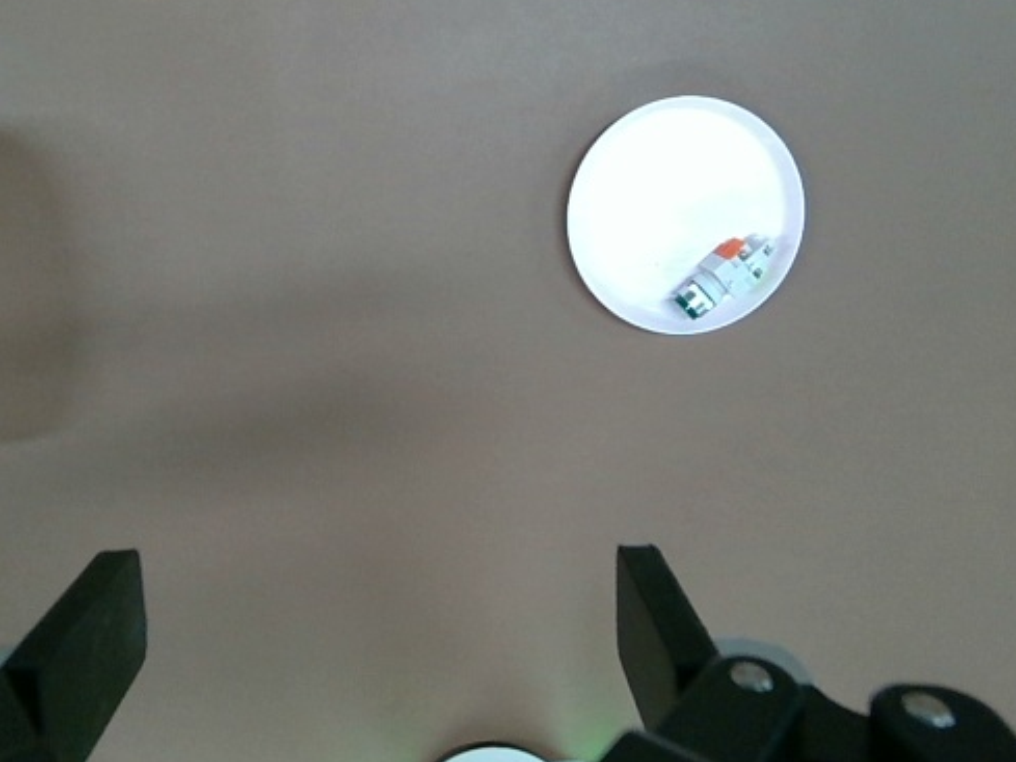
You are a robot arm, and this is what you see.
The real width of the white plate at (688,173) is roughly eighteen centimetres.
